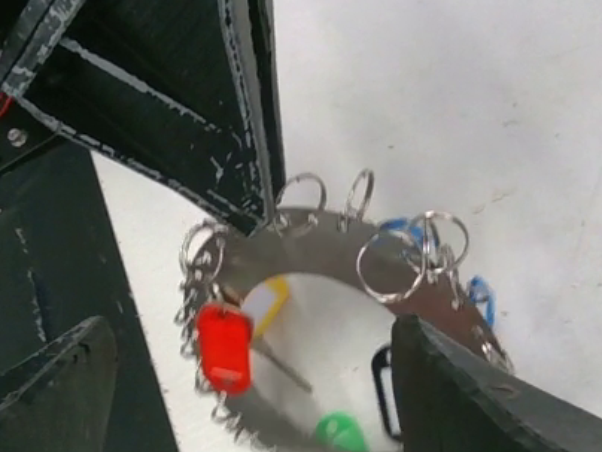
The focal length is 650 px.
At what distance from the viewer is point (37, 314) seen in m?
0.384

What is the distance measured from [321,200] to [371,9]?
135 millimetres

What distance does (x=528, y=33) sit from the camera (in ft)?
1.202

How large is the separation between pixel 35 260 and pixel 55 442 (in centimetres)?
33.0

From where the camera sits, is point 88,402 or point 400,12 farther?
point 400,12

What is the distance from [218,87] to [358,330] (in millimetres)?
184

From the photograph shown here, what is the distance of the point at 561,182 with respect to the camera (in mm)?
322

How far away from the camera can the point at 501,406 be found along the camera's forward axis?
92mm

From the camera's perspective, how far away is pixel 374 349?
1.014ft

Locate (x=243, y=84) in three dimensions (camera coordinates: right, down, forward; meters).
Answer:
(-0.014, -0.035, 0.159)

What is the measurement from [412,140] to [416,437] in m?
0.252

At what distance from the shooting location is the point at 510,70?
359 mm

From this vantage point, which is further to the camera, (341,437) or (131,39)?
(341,437)

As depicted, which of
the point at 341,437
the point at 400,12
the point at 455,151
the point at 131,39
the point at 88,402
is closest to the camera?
the point at 88,402

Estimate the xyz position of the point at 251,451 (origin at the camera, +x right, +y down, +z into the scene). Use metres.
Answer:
(-0.025, 0.109, 0.307)

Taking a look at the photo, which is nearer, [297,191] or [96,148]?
[96,148]

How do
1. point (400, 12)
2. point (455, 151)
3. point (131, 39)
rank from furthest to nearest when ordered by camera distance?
1. point (400, 12)
2. point (455, 151)
3. point (131, 39)

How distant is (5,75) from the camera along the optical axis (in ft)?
0.506

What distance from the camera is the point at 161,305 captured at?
1.179 ft

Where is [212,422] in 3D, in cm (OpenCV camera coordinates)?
(-4.5, 10.0, 31.9)

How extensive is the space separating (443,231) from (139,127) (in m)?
0.197

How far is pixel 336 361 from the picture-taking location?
1.024 ft

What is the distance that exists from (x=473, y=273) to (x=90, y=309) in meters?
0.218
